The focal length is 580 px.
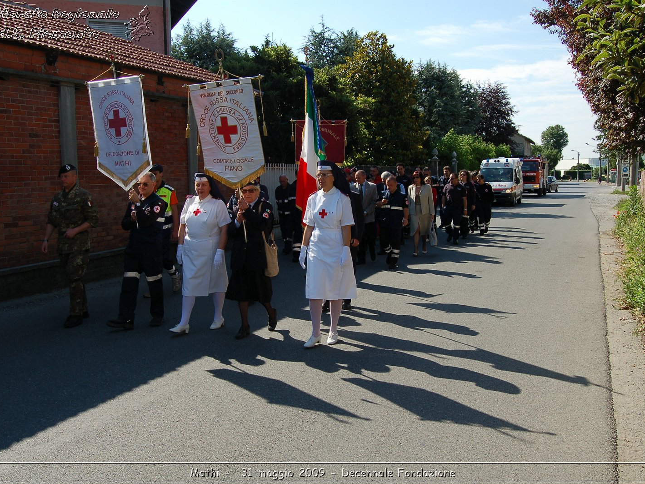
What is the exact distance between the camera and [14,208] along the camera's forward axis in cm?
910

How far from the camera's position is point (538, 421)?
4416mm

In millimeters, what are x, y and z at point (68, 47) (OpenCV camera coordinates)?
(-4495, -3437, 10310)

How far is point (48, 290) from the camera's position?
942 centimetres

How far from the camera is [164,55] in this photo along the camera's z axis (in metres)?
15.8

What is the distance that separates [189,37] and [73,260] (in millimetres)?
37778

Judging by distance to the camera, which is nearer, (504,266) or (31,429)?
(31,429)

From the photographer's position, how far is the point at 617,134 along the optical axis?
12.2 metres

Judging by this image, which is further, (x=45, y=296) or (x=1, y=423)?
(x=45, y=296)

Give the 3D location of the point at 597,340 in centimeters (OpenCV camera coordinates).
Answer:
(309, 110, 653)

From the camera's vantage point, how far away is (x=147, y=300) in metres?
8.96

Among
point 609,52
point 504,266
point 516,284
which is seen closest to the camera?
point 609,52

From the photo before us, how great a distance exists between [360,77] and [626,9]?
2331cm

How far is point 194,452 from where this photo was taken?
3.95 meters

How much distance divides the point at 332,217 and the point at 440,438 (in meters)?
2.77

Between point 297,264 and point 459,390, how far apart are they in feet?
24.6

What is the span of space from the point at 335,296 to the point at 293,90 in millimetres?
16915

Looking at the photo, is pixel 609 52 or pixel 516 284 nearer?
pixel 609 52

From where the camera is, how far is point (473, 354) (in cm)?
616

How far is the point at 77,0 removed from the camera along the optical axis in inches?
812

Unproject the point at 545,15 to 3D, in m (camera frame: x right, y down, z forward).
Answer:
(6.55, -6.66, 17.10)

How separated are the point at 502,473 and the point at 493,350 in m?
2.69

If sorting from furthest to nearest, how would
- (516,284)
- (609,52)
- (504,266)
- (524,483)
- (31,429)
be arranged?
1. (504,266)
2. (516,284)
3. (609,52)
4. (31,429)
5. (524,483)
